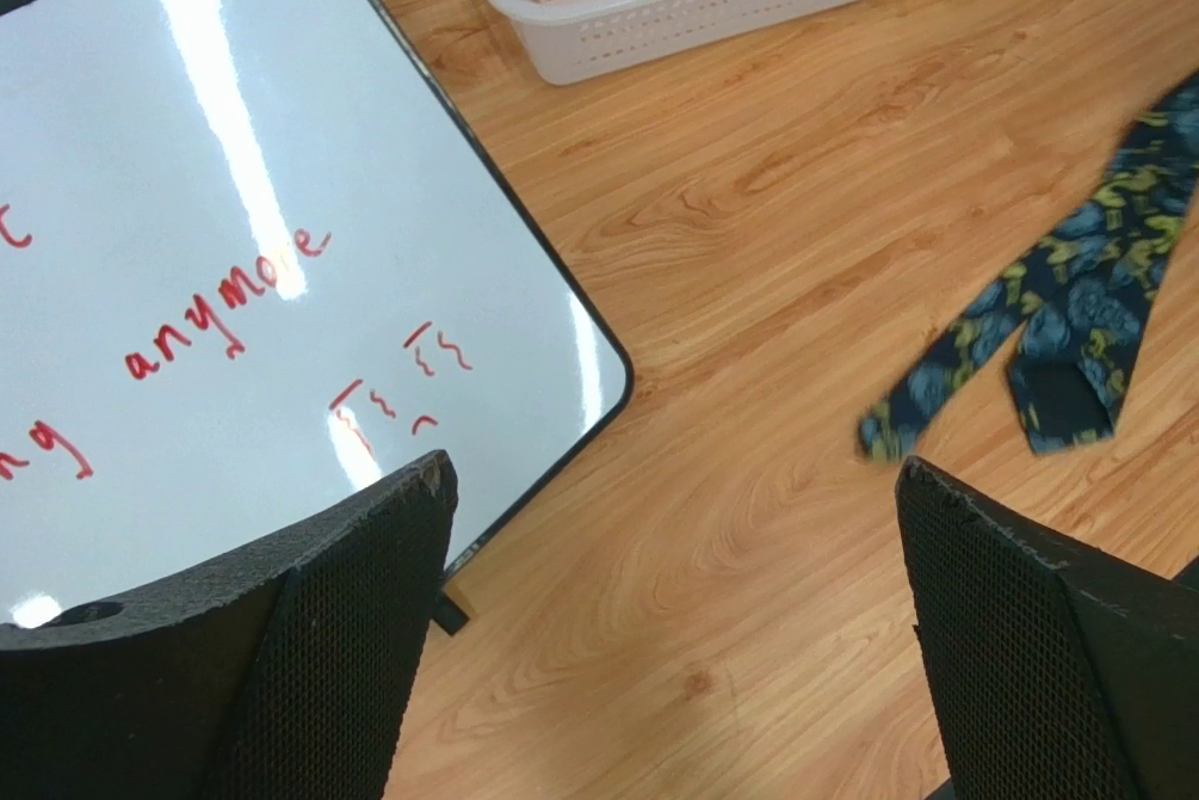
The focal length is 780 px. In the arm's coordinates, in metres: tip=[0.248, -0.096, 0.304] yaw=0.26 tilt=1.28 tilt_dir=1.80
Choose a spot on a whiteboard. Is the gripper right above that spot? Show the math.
Whiteboard: at (245, 302)
Where the gripper would land: (619, 625)
Error right in the image ≈ -0.174 m
Error up in the image ≈ 0.120 m
Image right, in the arm's axes = (cos(yaw), sin(yaw)) = (cos(0.26), sin(0.26)) = (0.966, 0.257)
Image up, in the arm's axes = (-sin(yaw), cos(yaw)) = (-0.257, 0.966)
Move = error right × image right + error up × image up = -0.174 × (0.966, 0.257) + 0.120 × (-0.257, 0.966) = (-0.199, 0.071) m
Target = tip + move = (0.248, -0.096) + (-0.199, 0.071) = (0.049, -0.025) m
Distance to move = √((-0.199)² + 0.071²) = 0.211 m
Lined up (within 0.02 m)? 0.211 ≥ 0.02, so no
